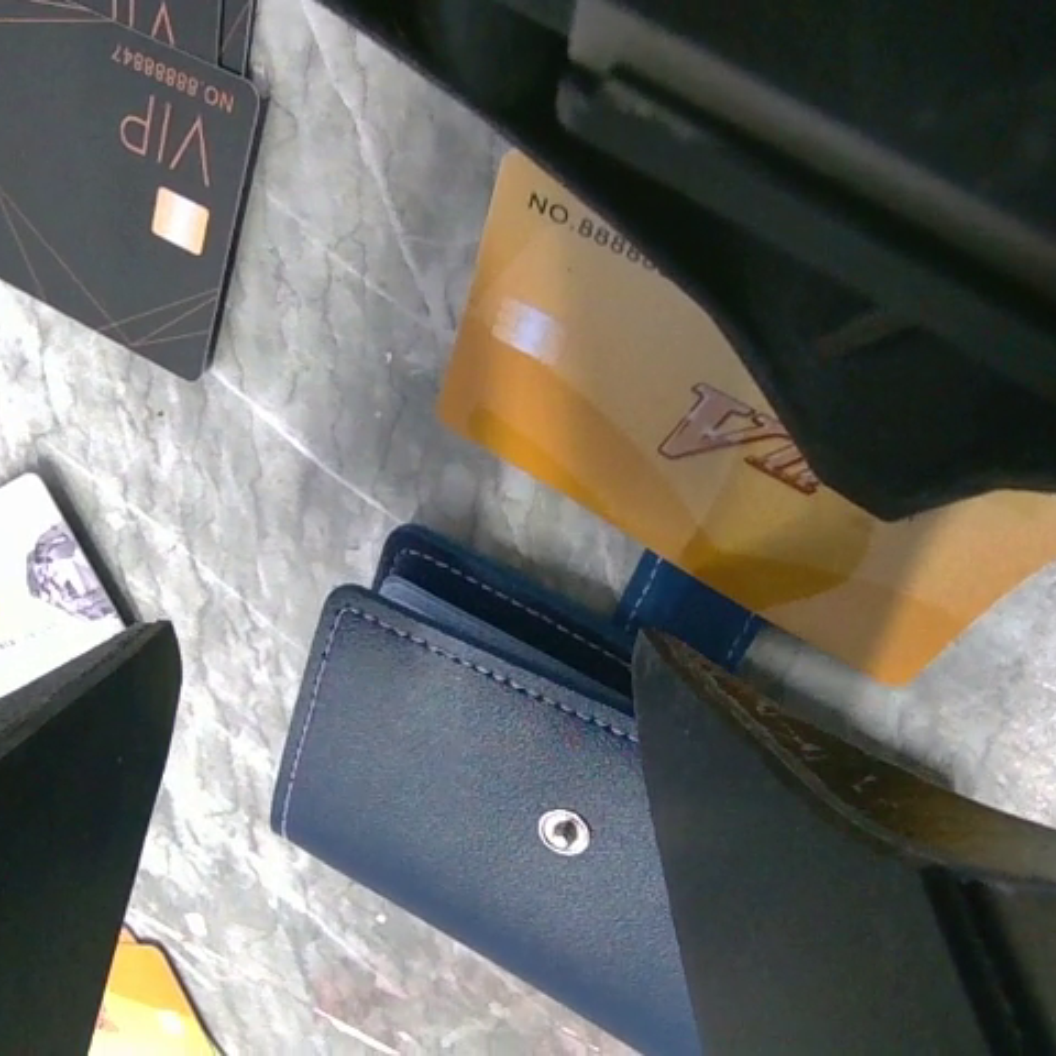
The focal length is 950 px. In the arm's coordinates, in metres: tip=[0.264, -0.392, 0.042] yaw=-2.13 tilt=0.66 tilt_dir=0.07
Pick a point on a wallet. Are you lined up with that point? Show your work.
Wallet: at (460, 786)
Going straight down, the gripper lands at: (426, 623)
Error right in the picture ≈ 0.006 m
Error up in the picture ≈ -0.030 m
Picture right, in the arm's axes = (cos(yaw), sin(yaw)) = (cos(-2.13), sin(-2.13)) = (-0.531, -0.848)
Picture up, in the arm's axes = (-sin(yaw), cos(yaw)) = (0.848, -0.531)
Move = error right × picture right + error up × picture up = 0.006 × (-0.531, -0.848) + (-0.030) × (0.848, -0.531) = (-0.029, 0.011) m
Target = tip + move = (0.264, -0.392) + (-0.029, 0.011) = (0.235, -0.381) m
Length of the move = √((-0.029)² + 0.011²) = 0.031 m
Lined up (within 0.02 m)? 0.031 ≥ 0.02, so no
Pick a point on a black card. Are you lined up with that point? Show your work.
Black card: at (58, 137)
Going straight down, the gripper lands at: (426, 623)
Error right in the picture ≈ -0.079 m
Error up in the picture ≈ 0.075 m
Picture right, in the arm's axes = (cos(yaw), sin(yaw)) = (cos(-2.13), sin(-2.13)) = (-0.531, -0.848)
Picture up, in the arm's axes = (-sin(yaw), cos(yaw)) = (0.848, -0.531)
Move = error right × picture right + error up × picture up = -0.079 × (-0.531, -0.848) + 0.075 × (0.848, -0.531) = (0.106, 0.027) m
Target = tip + move = (0.264, -0.392) + (0.106, 0.027) = (0.370, -0.365) m
Length of the move = √(0.106² + 0.027²) = 0.109 m
Lined up (within 0.02 m)? 0.109 ≥ 0.02, so no
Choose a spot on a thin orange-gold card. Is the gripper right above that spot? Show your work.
Thin orange-gold card: at (603, 390)
Going straight down, the gripper lands at: (426, 623)
Error right in the picture ≈ 0.025 m
Error up in the picture ≈ 0.041 m
Picture right, in the arm's axes = (cos(yaw), sin(yaw)) = (cos(-2.13), sin(-2.13)) = (-0.531, -0.848)
Picture up, in the arm's axes = (-sin(yaw), cos(yaw)) = (0.848, -0.531)
Move = error right × picture right + error up × picture up = 0.025 × (-0.531, -0.848) + 0.041 × (0.848, -0.531) = (0.021, -0.043) m
Target = tip + move = (0.264, -0.392) + (0.021, -0.043) = (0.285, -0.435) m
Length of the move = √(0.021² + (-0.043)²) = 0.048 m
Lined up (within 0.02 m)? 0.048 ≥ 0.02, so no
